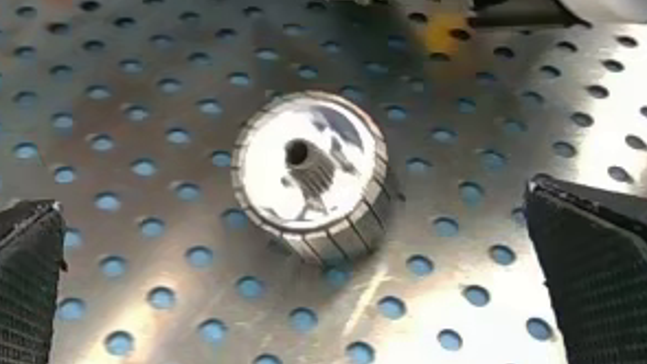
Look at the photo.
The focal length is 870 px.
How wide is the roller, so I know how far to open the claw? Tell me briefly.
Roughly 3.9 cm.

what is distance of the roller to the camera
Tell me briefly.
Roughly 21.6 cm from the viewpoint.

